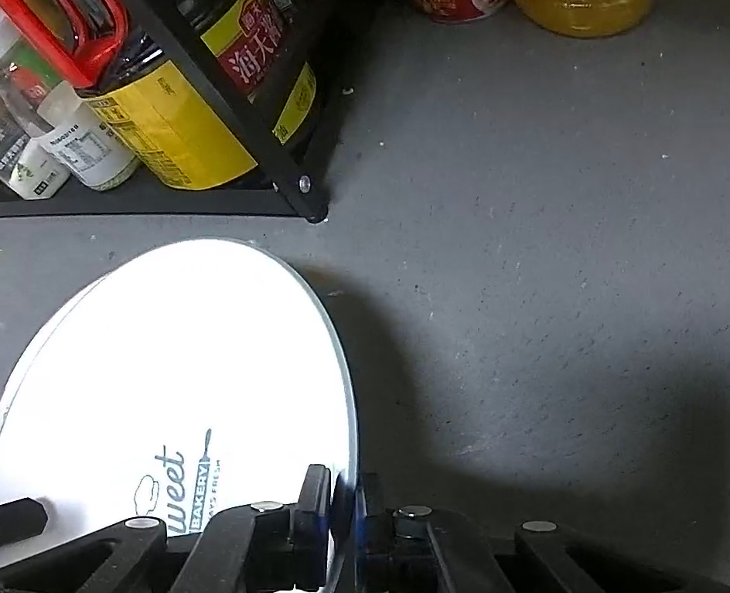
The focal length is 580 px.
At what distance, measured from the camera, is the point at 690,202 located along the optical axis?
0.220 meters

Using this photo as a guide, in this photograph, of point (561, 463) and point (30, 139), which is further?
point (30, 139)

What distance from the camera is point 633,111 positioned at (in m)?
0.248

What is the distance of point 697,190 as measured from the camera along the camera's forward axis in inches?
8.68

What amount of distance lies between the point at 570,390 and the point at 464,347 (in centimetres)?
4.6

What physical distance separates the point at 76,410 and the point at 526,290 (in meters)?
0.198

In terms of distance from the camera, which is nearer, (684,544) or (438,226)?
(684,544)

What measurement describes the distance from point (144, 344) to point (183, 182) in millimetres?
96

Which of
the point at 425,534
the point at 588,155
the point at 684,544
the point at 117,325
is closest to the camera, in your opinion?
the point at 425,534

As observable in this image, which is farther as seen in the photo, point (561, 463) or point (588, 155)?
point (588, 155)

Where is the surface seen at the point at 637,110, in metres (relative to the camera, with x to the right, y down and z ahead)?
(0.132, -0.092, 0.247)

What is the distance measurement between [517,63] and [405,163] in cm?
8.6

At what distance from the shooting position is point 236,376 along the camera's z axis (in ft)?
0.650

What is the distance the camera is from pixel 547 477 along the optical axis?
0.641ft

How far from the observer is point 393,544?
96 millimetres

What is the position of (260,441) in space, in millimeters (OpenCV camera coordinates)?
(-35, 48, 184)

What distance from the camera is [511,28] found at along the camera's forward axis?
29.7 centimetres

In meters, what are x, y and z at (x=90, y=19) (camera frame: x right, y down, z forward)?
(-0.117, -0.123, 0.208)

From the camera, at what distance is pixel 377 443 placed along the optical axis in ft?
0.734

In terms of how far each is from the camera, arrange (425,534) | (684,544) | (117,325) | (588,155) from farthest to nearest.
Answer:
(588,155), (117,325), (684,544), (425,534)

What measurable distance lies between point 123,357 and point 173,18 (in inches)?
5.32

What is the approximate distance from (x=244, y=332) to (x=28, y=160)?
0.264 m

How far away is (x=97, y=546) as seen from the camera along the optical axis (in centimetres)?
7.6
